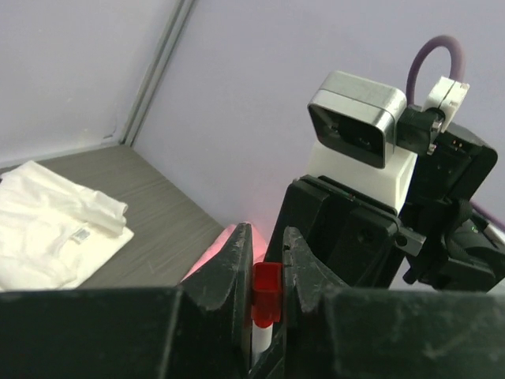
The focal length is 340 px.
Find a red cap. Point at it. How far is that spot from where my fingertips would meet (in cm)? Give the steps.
Where the fingertips would meet: pixel (265, 232), depth ≈ 14.9 cm
Red cap: pixel (267, 278), depth ≈ 12.6 cm
Forward = object depth − fingertip depth = 12.6 − 14.9 = -2.3 cm
Right of the fingertips ≈ 0.1 cm
Down from the fingertips ≈ 1.4 cm
Total distance = √(forward² + right² + down²) = √((-2.3)² + 0.1² + 1.4²) = 2.7 cm
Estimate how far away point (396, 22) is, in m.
0.609
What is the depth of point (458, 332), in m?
0.032
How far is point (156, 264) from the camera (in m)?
0.629
